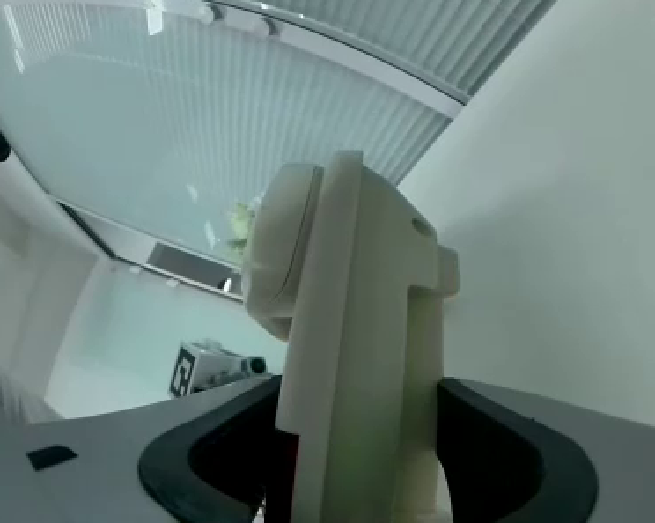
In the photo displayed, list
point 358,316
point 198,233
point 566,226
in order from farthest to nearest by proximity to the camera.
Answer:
point 198,233 → point 566,226 → point 358,316

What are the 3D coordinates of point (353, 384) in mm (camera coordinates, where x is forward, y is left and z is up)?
(75, -7, -36)

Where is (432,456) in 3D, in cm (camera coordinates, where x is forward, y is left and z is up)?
(9.0, -4.0, -8.0)

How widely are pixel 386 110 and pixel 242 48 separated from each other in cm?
28.0

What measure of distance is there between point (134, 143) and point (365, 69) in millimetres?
664

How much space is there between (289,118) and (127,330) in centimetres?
200.9

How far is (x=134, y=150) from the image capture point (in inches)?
25.91

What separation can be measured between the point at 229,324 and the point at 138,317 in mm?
687

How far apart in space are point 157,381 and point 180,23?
207.6 centimetres

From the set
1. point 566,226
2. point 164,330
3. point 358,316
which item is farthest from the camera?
point 164,330

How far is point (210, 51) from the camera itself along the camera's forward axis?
38.6 centimetres

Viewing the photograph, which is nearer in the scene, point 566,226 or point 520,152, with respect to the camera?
point 566,226

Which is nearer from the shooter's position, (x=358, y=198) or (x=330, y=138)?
(x=358, y=198)

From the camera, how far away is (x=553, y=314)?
0.469 ft

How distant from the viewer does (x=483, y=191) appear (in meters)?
0.249

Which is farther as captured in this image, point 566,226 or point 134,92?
point 134,92

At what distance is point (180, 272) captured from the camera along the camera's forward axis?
1.996 m

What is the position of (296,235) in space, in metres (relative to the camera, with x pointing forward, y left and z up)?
(0.097, 0.011, 0.010)

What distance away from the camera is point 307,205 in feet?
0.319

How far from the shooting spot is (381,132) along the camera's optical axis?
0.476m

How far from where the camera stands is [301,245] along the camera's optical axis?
0.314ft

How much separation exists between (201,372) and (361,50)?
18.68 inches

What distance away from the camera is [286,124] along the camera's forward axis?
506 mm
